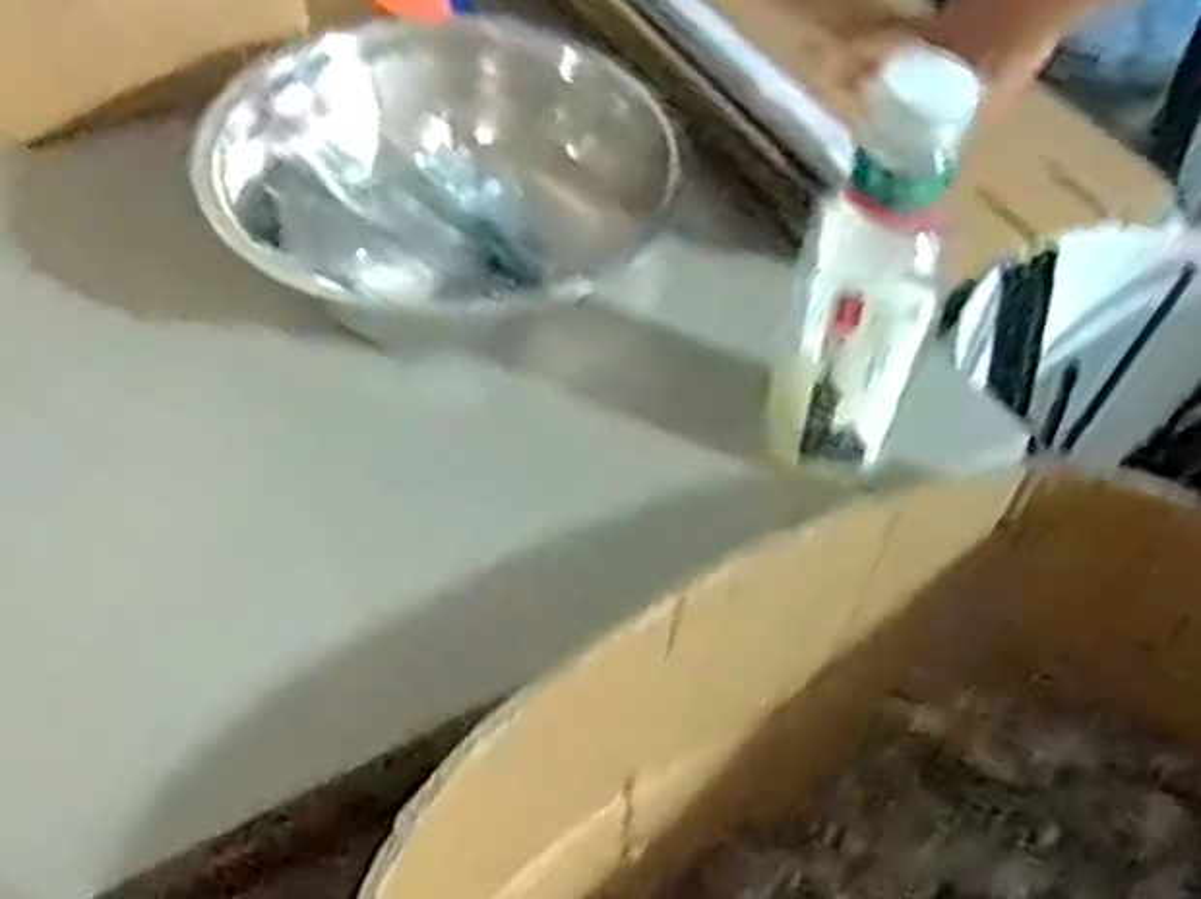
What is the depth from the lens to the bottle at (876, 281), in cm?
54.8
